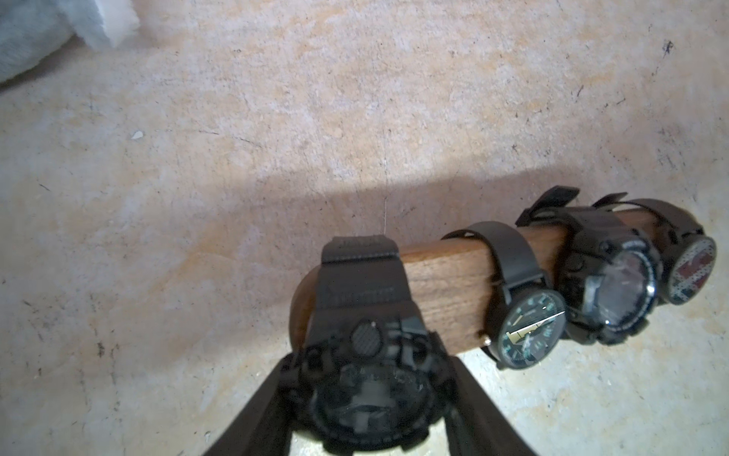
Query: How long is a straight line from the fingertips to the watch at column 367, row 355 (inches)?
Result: 1.3 in
